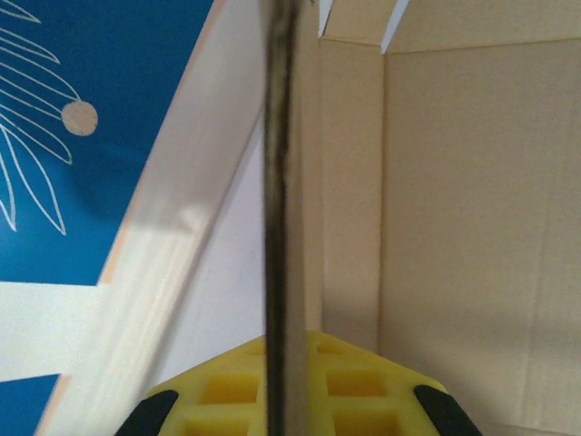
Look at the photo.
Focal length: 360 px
1. Guess how far point (412, 94) is from the lens. Tell me briefly.
Roughly 23.2 cm from the viewpoint.
2. What is the distance between the camera and point (78, 221)? Tell me briefly.
About 40.8 cm.
3. Which is nearer to us in this shot, point (226, 228) or point (106, 105)? Answer in a sentence.
Point (106, 105) is closer to the camera.
4. How far back from the lens is point (409, 121)? Answer in a sentence.
Point (409, 121) sits about 23.5 cm away.
5. point (166, 64) vs point (248, 173), which is further away
Tell me briefly.
Probably point (248, 173).
6. how far is it point (78, 221) to point (412, 94)
Answer in a sentence.
They're about 37.8 cm apart.
